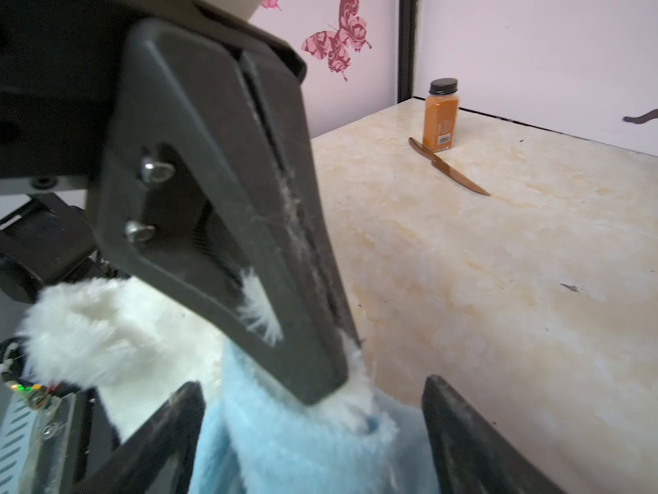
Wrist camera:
<question>Looking at this photo, what's the depth of the spot at pixel (2,409)?</question>
<answer>271 millimeters</answer>
<question>From the camera, how far is the orange spice jar at (441,120)?</question>
<answer>479 millimeters</answer>
<question>Distance, the spot at pixel (515,438) to the orange spice jar at (441,120)?</question>
<answer>428 millimeters</answer>
<question>Report the depth value at the spot at pixel (515,438).</question>
<answer>214 millimeters</answer>
<question>What is the distance between the camera and the spot at pixel (121,171)?</question>
<answer>64 millimeters</answer>
<question>Now determine: the spot at pixel (407,379) or the spot at pixel (534,89), which is farther from the camera?</question>
<answer>the spot at pixel (534,89)</answer>
